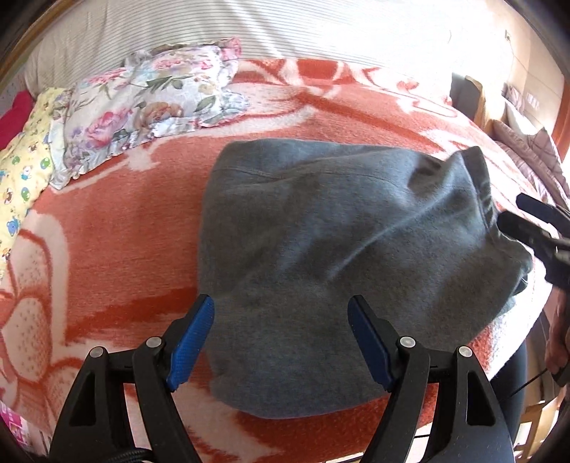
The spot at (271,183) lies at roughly 16.6 cm from the camera.
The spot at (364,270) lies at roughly 14.0 cm from the camera.
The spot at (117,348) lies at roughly 14.6 cm from the camera.
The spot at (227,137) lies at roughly 30.4 cm from the camera.
